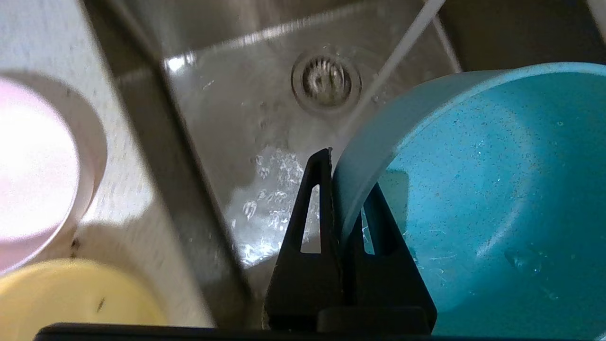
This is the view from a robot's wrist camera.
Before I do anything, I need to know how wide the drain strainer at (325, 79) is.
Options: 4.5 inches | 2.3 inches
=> 4.5 inches
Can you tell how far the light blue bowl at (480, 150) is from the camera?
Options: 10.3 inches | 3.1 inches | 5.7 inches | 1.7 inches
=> 5.7 inches
